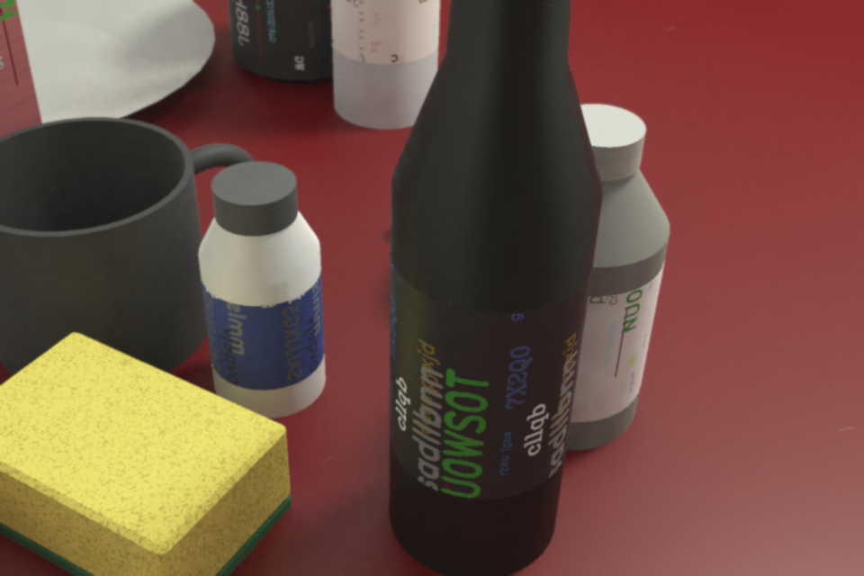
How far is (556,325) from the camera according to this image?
0.31m

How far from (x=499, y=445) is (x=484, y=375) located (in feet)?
0.10

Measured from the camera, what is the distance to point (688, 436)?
42.3cm

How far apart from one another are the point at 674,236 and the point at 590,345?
0.17 metres

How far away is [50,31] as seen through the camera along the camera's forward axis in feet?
2.29

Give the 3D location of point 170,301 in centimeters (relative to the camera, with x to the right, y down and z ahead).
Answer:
(-10.4, 0.6, 42.9)

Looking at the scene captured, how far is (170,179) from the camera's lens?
460 mm

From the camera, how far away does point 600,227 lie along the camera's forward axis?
36.3 cm

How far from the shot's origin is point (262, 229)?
0.38 metres

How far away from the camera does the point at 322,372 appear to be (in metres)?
0.43

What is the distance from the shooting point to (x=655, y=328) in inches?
18.78

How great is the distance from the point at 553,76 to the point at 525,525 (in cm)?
15.4

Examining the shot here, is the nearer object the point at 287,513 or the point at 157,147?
the point at 287,513

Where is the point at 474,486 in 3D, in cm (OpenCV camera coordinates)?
(1.3, 6.2, 33.8)

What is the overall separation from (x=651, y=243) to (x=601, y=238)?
19 millimetres

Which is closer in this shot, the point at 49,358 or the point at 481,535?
the point at 481,535

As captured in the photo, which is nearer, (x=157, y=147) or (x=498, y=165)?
(x=498, y=165)
